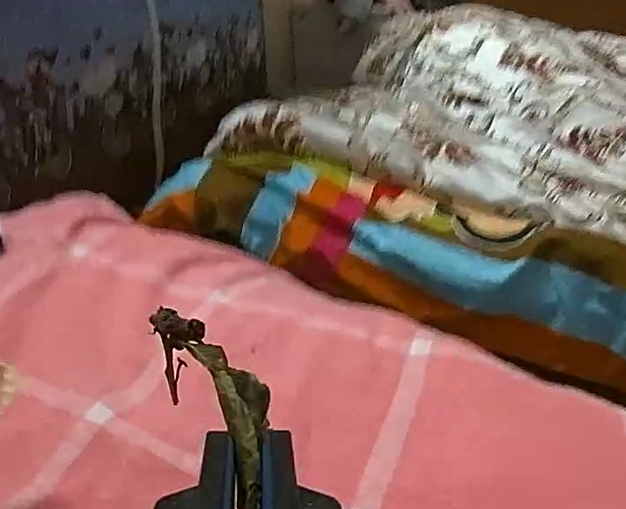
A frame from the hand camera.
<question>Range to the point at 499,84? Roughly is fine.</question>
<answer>Around 105 cm</answer>
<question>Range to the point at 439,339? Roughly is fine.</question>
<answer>Around 25 cm</answer>
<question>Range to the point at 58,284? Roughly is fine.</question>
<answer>Around 27 cm</answer>
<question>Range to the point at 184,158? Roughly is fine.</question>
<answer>Around 140 cm</answer>
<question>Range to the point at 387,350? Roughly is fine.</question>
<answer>Around 24 cm</answer>
